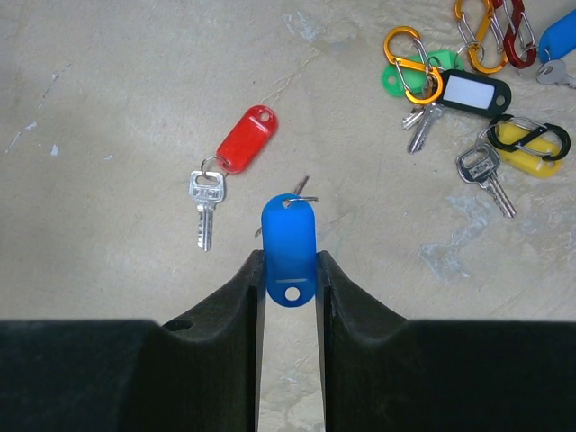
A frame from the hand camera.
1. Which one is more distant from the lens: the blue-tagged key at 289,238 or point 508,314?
point 508,314
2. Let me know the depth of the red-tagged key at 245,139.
8.9 inches
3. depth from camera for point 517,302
9.3 inches
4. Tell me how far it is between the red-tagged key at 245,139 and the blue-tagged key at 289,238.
4.1 inches
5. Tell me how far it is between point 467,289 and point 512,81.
5.3 inches
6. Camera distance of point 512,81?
8.6 inches
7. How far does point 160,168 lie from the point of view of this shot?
9.2 inches
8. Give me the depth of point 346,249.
9.3 inches
